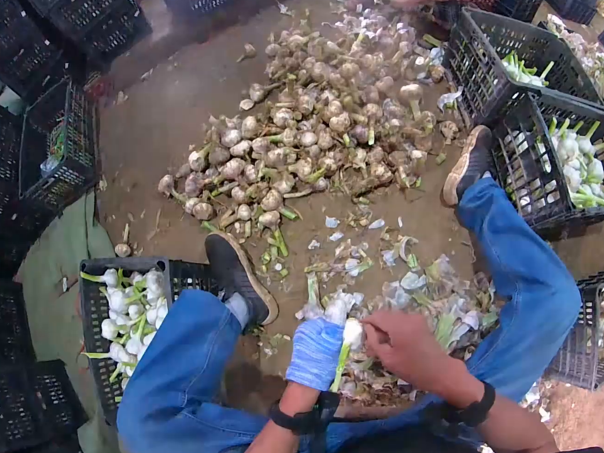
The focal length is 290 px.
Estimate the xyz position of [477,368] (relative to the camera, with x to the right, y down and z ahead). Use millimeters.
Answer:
(294, 242, 368)

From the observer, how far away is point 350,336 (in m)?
0.347

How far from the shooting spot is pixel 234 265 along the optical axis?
674 mm

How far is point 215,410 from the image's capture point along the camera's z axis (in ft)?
1.140

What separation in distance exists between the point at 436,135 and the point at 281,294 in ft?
2.052

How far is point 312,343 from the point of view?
1.121 feet

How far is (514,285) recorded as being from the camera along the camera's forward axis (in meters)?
0.411

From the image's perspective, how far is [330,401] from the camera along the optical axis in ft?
1.164

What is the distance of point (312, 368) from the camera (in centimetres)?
32.8

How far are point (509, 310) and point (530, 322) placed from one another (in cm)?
5.1

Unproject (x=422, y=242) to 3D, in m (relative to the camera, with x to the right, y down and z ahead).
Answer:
(0.299, 0.039, 0.662)

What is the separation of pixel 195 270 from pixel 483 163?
77.0cm

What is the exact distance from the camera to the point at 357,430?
15.37 inches

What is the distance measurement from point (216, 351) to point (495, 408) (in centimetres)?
47.0

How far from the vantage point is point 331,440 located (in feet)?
1.226

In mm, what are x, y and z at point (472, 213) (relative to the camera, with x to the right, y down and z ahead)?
(417, -34, 606)

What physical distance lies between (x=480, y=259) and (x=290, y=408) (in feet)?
1.851
